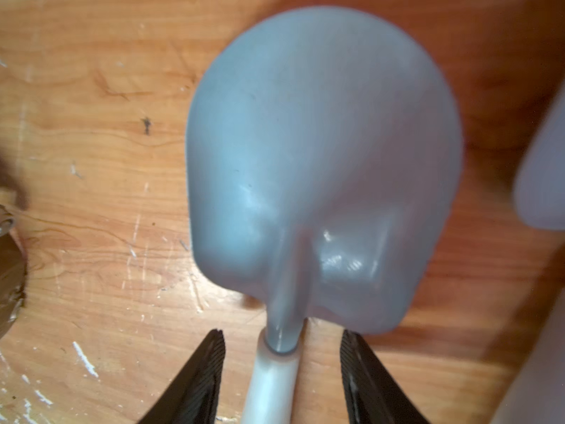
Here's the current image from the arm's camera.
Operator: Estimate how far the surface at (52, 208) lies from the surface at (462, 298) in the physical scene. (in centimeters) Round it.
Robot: 18
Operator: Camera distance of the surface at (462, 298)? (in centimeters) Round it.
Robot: 8
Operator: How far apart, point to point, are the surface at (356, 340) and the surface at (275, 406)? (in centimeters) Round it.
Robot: 5
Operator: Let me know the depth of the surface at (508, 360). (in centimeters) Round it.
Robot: 8
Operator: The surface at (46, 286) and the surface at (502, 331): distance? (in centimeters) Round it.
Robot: 22
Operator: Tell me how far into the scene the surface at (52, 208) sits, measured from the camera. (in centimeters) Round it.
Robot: 12
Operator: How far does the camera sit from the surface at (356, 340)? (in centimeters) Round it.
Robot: 9
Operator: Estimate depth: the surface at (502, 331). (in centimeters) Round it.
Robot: 8
